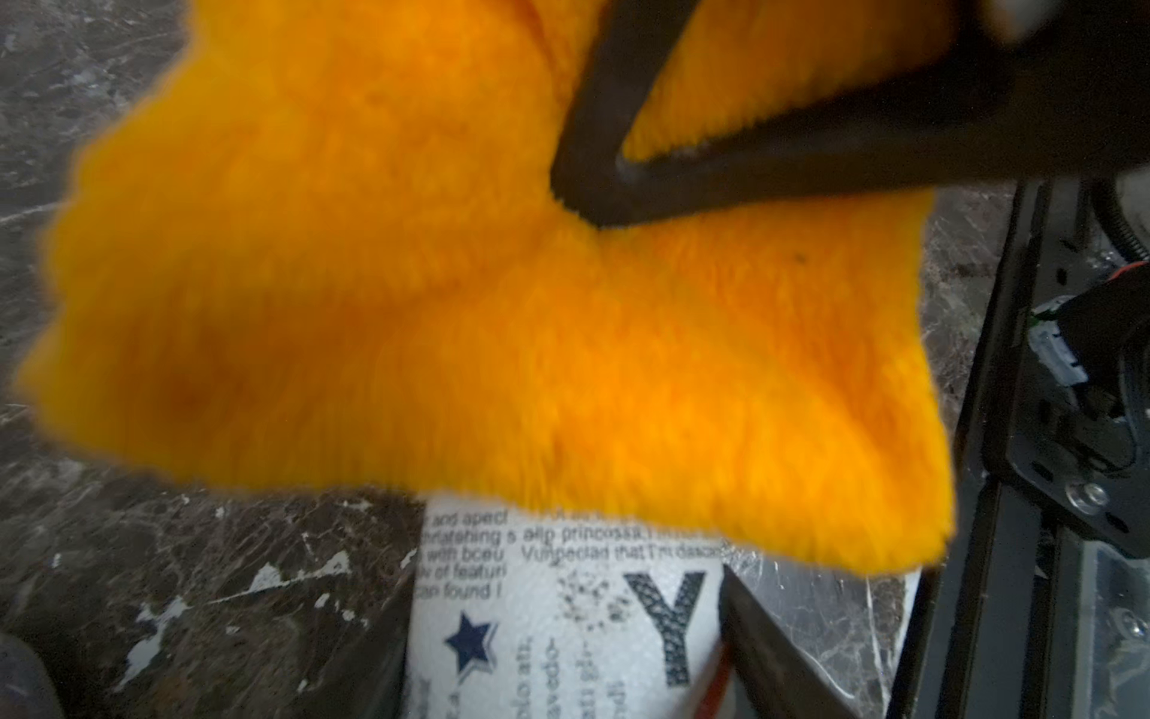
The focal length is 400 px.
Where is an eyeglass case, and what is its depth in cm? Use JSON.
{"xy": [561, 636], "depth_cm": 6.6}
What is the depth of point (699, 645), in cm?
6.8
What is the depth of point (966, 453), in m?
0.203
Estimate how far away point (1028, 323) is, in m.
0.233
